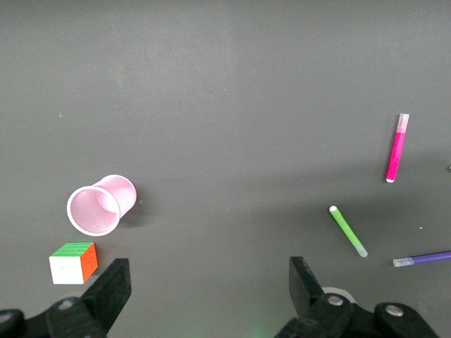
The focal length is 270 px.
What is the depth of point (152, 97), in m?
0.511
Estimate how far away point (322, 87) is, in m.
0.503
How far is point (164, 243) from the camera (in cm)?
57.7
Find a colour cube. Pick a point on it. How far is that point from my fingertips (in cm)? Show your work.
Where the fingertips would meet: at (210, 275), depth ≈ 16.4 cm
Colour cube: at (73, 262), depth ≈ 52.4 cm
Ahead = object depth - fingertip depth = 52.4 - 16.4 = 36.0 cm
Right of the fingertips ≈ -28.7 cm
Down from the fingertips ≈ 11.2 cm
Total distance = sqrt(ahead^2 + right^2 + down^2) = sqrt(36.0^2 + (-28.7)^2 + 11.2^2) = 47.4 cm
